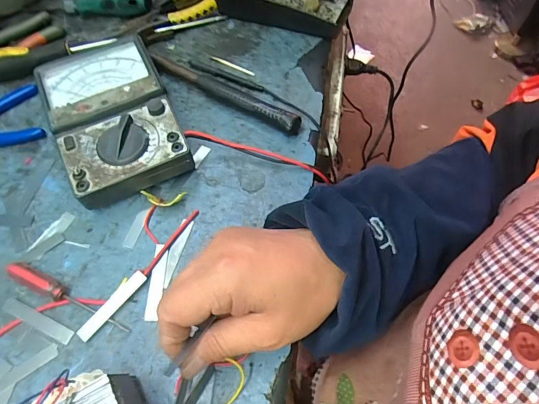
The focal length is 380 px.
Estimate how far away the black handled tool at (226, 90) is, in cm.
41.6
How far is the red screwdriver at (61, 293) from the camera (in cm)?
31.8
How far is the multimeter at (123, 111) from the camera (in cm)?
38.7
